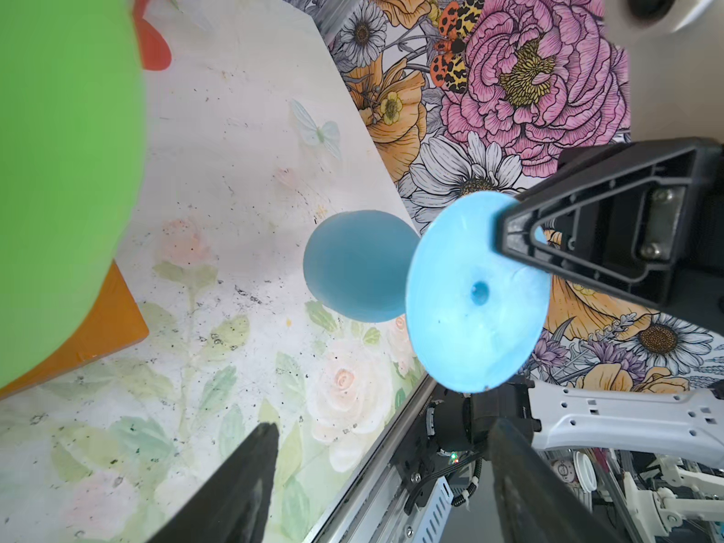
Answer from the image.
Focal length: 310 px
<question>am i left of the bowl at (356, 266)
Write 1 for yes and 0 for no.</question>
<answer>0</answer>
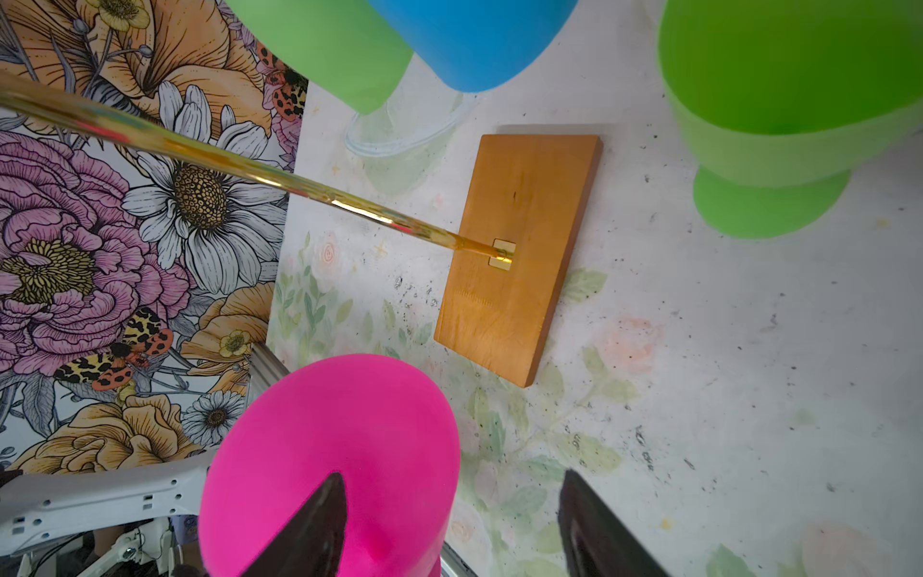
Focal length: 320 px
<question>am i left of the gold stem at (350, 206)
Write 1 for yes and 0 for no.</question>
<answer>0</answer>
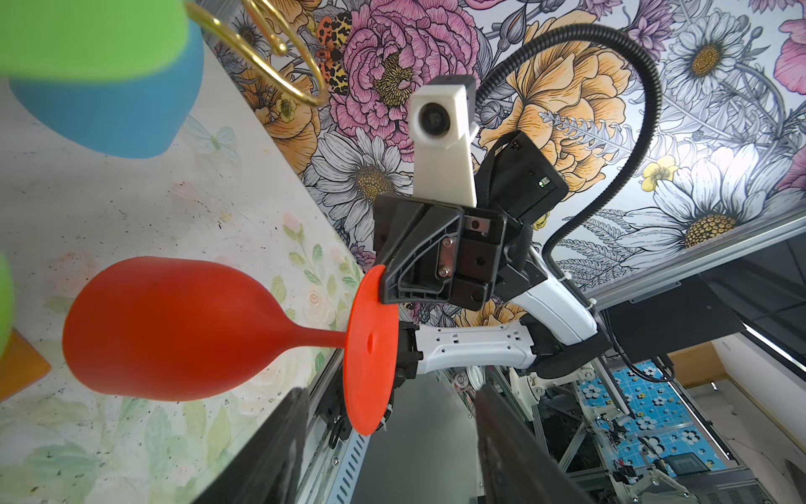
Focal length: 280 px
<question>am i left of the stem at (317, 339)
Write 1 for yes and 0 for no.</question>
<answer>0</answer>
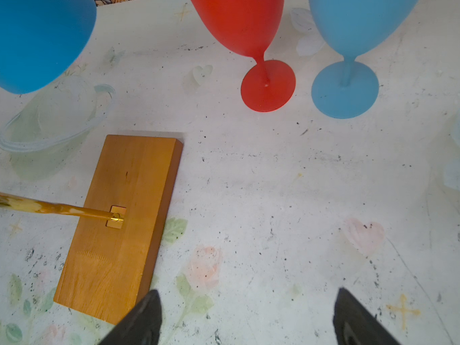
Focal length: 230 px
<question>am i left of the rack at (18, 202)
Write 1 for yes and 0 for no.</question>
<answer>0</answer>
